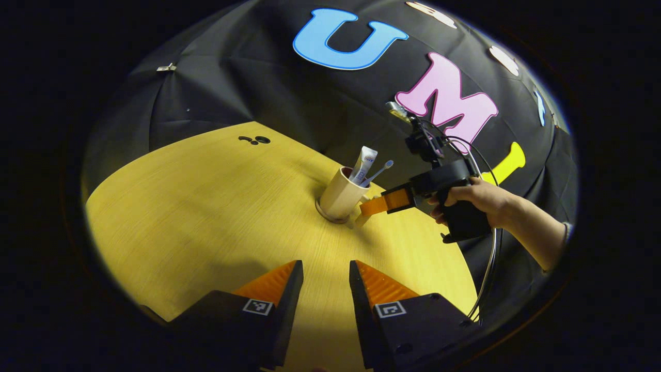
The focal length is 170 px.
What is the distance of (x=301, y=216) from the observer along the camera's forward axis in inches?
12.73

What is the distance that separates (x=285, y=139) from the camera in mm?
570

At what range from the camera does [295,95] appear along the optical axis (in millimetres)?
466

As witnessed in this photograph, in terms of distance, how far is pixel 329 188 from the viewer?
0.348m

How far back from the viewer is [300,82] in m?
0.430

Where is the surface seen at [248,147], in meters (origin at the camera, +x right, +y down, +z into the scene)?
(-0.233, -0.138, 0.416)

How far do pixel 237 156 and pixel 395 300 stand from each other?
0.431 m

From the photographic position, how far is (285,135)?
592 mm

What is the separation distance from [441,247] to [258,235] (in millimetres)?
630

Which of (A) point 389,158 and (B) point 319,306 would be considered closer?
(B) point 319,306

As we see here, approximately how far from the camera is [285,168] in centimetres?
42.7

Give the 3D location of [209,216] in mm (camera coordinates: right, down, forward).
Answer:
(-193, 48, 209)

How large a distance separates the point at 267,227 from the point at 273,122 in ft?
1.592

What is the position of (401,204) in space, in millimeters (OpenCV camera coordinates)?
(122, 29, 265)

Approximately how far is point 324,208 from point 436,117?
47.4cm

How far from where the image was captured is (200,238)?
6.83 inches

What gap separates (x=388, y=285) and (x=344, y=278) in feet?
0.578

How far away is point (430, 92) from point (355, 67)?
24.9 cm

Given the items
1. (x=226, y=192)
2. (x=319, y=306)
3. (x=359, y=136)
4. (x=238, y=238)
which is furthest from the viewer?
(x=359, y=136)

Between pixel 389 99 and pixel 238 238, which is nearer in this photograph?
pixel 238 238

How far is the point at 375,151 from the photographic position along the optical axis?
316mm

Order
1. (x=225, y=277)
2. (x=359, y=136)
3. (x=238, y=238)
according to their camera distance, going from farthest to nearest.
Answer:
(x=359, y=136)
(x=238, y=238)
(x=225, y=277)

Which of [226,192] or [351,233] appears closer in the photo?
[226,192]
